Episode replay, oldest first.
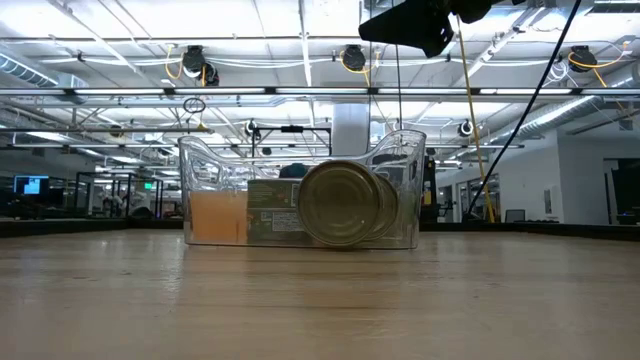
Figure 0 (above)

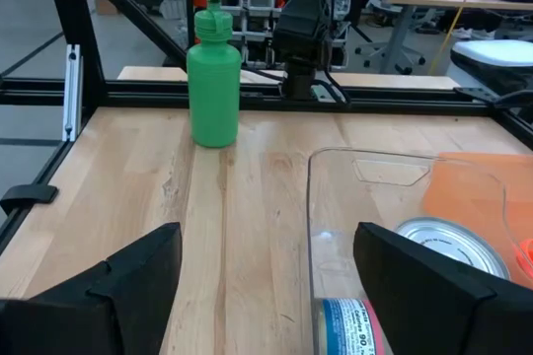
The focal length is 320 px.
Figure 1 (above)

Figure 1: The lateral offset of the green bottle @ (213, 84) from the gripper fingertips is 0.039 m to the left.
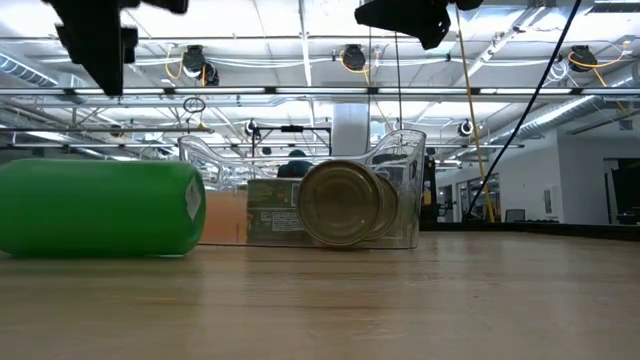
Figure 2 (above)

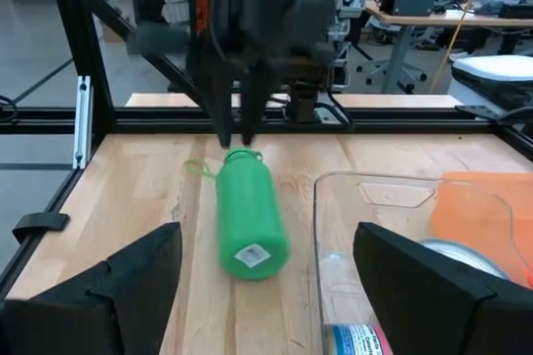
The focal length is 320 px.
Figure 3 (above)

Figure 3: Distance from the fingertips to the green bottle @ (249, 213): 0.209 m.
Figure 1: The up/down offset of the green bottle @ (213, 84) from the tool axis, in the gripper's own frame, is 0.024 m up.
